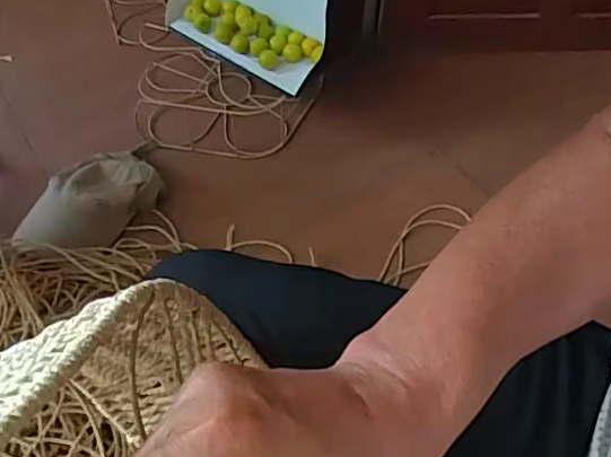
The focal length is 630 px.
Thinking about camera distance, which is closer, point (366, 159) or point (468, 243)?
point (468, 243)

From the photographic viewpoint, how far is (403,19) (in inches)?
43.93

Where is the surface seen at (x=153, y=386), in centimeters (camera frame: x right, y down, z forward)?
(-10.0, 10.3, 41.5)

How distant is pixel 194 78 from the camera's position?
3.866 feet

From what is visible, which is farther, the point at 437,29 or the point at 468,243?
the point at 437,29

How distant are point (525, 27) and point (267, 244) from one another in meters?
0.656

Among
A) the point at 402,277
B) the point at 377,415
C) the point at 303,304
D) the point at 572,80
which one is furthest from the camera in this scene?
the point at 572,80

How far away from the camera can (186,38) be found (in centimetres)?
111.7

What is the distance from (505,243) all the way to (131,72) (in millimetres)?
1069

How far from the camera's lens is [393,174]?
1099 millimetres

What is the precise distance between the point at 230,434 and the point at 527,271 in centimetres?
17.8

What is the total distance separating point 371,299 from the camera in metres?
0.449

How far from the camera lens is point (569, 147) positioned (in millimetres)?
372

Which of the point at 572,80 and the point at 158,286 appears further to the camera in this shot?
the point at 572,80

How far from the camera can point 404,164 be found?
3.606 ft

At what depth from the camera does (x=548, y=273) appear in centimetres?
32.8

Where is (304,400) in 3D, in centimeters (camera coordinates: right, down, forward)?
(-0.1, 6.4, 24.1)

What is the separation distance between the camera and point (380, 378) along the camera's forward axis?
0.271 m

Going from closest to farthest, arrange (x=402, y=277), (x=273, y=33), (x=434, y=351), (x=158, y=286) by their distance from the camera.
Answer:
(x=434, y=351)
(x=158, y=286)
(x=402, y=277)
(x=273, y=33)

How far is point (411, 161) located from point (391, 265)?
0.726 ft

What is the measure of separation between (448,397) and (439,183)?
86.5 cm

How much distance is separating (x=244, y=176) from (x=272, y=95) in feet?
0.587

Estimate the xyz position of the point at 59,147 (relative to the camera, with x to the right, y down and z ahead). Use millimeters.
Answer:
(-508, -168, 1269)
